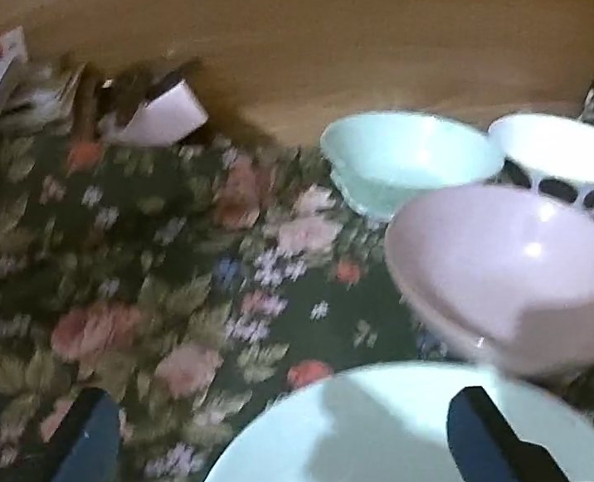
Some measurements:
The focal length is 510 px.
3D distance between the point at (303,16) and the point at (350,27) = 0.043 metres
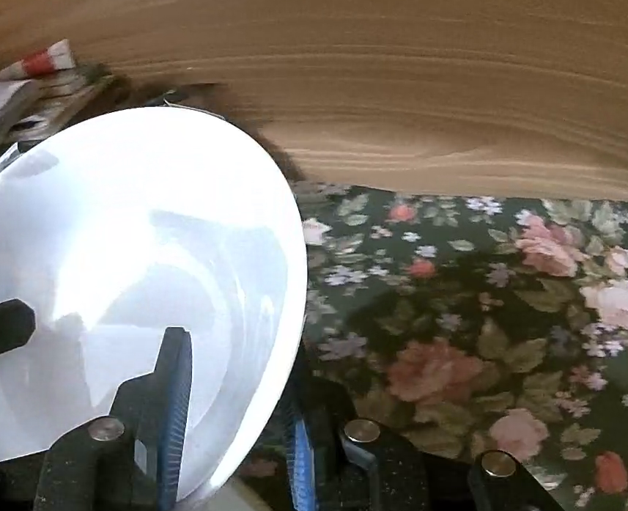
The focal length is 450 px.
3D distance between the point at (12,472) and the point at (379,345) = 0.243 metres
